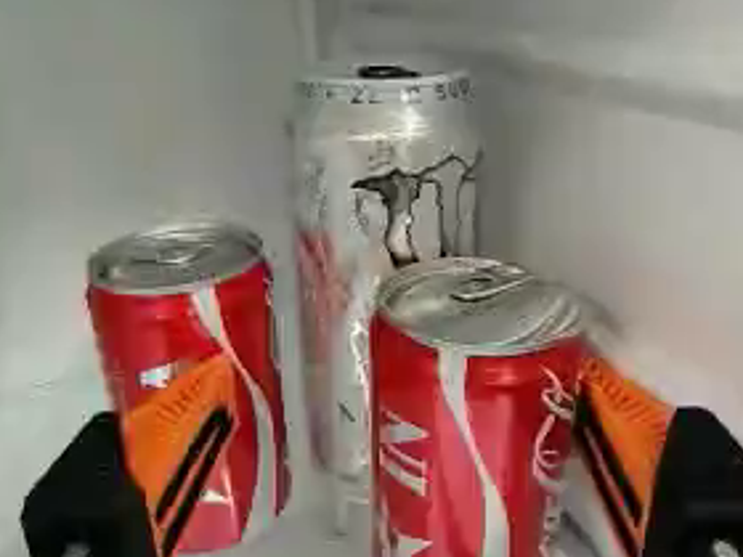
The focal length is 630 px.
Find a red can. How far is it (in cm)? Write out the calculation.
Location: (471, 338)
Endpoints: (375, 452), (569, 452)
Span in pixels = 569 - 375 = 194 px
Physical span: about 4.9 cm
Depth = focal length * physical span / span in pixels = 630 * 4.9 / 194 = 15.9 cm
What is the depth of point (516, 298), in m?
0.17
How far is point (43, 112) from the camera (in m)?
0.30
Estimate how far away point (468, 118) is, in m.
0.19
